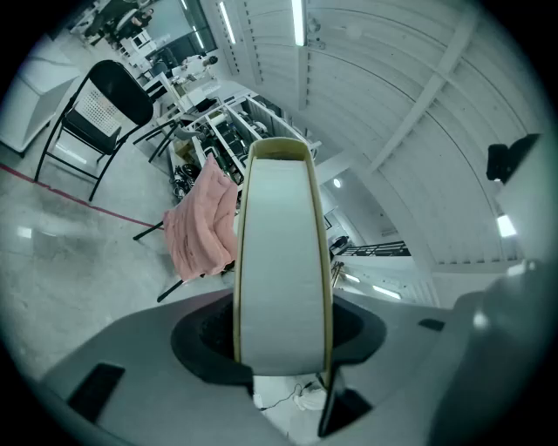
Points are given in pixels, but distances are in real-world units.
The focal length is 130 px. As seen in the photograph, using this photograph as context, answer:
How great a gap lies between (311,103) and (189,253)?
3234mm

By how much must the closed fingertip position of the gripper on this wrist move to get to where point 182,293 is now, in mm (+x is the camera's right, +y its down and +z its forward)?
(-903, 608, 873)

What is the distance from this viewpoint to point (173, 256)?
0.749 m

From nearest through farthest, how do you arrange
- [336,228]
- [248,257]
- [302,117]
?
1. [248,257]
2. [302,117]
3. [336,228]

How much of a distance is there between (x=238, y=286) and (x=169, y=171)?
2.640 metres

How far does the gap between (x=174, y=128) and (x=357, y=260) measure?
5.967 m

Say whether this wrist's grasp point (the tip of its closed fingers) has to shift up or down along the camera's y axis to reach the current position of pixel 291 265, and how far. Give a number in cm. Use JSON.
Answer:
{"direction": "up", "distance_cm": 2.5}

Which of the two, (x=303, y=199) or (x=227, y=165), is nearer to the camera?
(x=303, y=199)

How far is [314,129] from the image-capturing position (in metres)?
2.257

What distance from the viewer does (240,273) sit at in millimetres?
82

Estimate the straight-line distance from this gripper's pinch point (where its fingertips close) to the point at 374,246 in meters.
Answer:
6.058

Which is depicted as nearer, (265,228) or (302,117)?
(265,228)

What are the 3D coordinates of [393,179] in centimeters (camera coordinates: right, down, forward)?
(183.5, -69.8, 164.9)

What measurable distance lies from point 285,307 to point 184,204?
0.918m

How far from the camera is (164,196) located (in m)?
1.425

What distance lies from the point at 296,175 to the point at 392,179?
2.475m

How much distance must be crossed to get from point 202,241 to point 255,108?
8.398ft

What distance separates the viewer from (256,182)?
0.356ft

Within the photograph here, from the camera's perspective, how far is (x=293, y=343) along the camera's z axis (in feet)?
0.208

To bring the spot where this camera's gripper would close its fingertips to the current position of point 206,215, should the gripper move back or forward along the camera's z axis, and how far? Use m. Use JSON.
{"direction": "forward", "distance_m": 0.959}

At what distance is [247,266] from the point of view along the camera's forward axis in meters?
0.084

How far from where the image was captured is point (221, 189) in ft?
3.624

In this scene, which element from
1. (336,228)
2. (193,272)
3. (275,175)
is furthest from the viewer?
(336,228)

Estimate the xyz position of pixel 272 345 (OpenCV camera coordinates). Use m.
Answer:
(-0.004, 0.074, 0.063)

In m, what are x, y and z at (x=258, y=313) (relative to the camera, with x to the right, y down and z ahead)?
(-0.012, 0.056, 0.072)

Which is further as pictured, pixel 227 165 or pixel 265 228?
pixel 227 165

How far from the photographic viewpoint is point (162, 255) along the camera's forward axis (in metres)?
0.960
